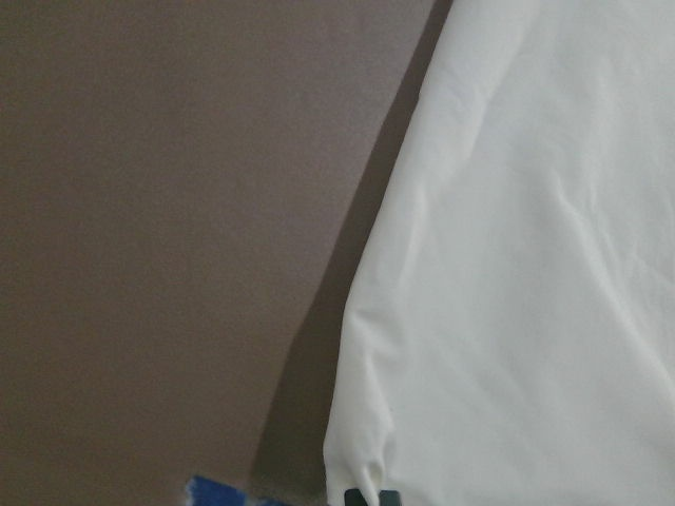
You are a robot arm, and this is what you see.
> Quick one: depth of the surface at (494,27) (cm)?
20.8 cm
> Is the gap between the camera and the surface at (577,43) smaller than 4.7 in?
No
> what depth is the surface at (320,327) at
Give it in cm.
16.9 cm
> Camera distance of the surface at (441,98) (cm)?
19.2 cm
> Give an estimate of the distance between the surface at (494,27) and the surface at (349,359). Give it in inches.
6.0 in
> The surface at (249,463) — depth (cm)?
15.6 cm
